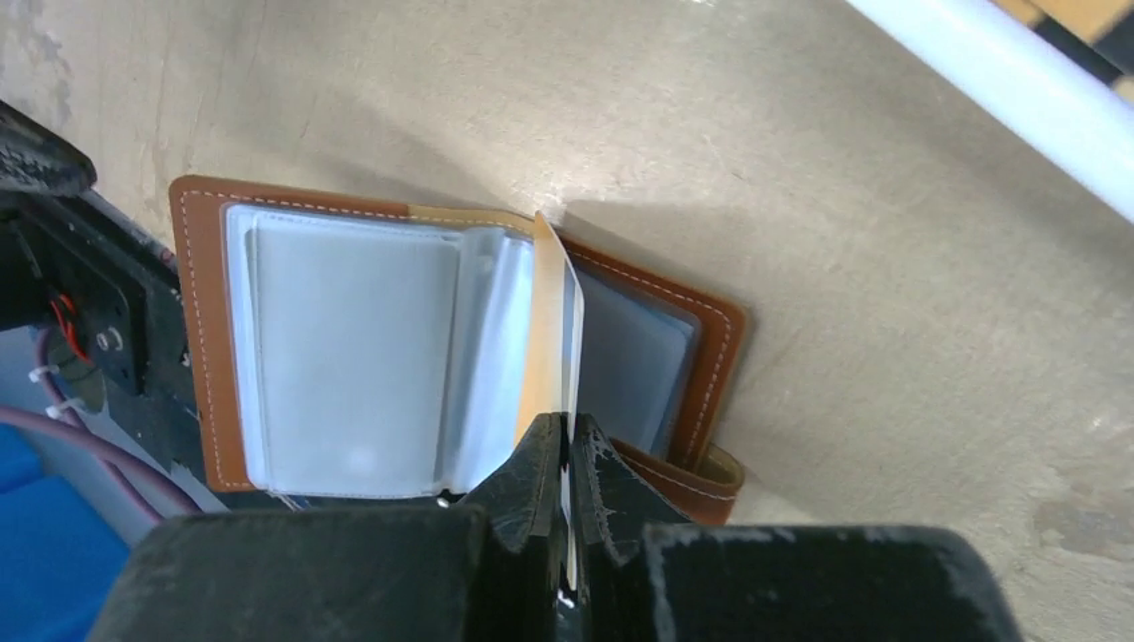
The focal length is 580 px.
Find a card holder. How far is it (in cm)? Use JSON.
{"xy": [372, 340], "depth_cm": 16.4}
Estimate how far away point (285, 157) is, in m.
0.209
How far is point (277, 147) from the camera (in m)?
0.210
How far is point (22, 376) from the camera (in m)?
0.427
